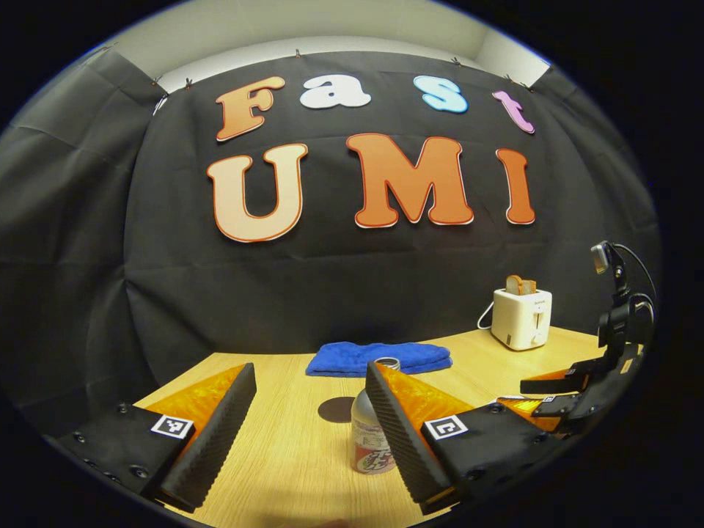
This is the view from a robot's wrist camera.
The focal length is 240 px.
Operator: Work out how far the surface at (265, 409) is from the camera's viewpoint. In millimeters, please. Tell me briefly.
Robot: Relative to the camera, the surface at (265, 409) sits at a depth of 322 millimeters.
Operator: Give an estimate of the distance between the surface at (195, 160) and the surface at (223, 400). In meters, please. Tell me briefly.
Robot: Between the surface at (195, 160) and the surface at (223, 400), the distance is 0.744 meters.
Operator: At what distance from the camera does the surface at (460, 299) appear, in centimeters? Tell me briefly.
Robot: Relative to the camera, the surface at (460, 299) sits at a depth of 63.7 centimeters.
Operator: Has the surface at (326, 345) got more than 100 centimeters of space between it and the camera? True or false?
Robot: false
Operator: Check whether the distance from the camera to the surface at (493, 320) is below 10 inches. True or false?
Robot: false
